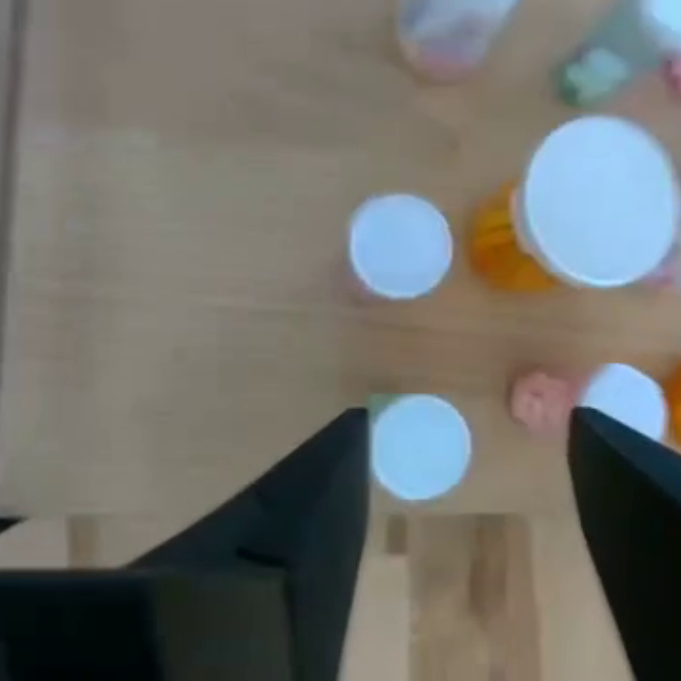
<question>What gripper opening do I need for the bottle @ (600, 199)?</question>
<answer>~4.0 centimetres.</answer>
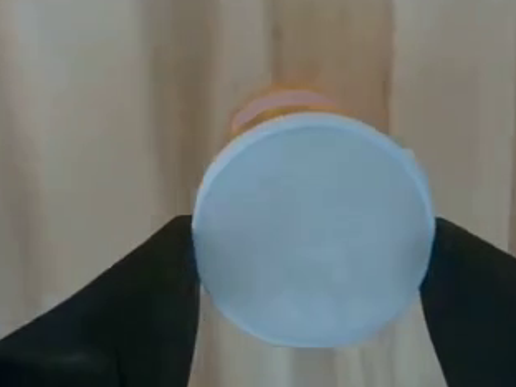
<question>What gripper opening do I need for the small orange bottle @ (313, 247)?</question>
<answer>~4.4 centimetres.</answer>
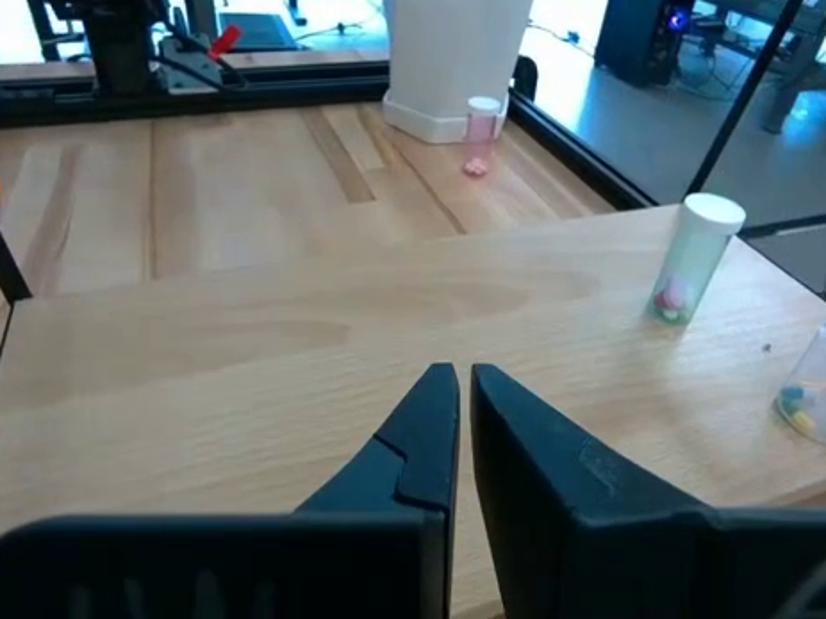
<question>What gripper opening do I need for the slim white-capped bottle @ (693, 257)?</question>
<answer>~2.4 centimetres.</answer>
